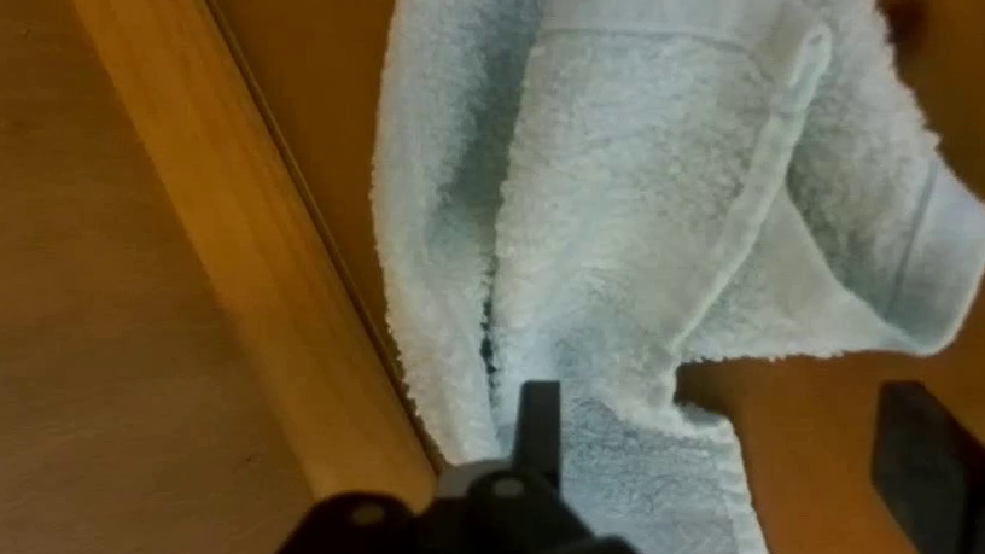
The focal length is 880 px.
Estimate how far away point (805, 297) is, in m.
0.178
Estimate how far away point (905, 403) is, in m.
0.152
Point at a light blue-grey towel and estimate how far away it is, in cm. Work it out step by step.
Pixel: (629, 151)
Edge pixels: (387, 42), (905, 354)
Size in the image = sqrt((905 - 387)^2 + (354 - 42)^2) = 605 px
Real size ≈ 12.5 cm
Distance from the camera = focal length * real size / size in the image = 880 * 12.5 / 605 = 18.2 cm
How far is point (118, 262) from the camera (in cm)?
26.3
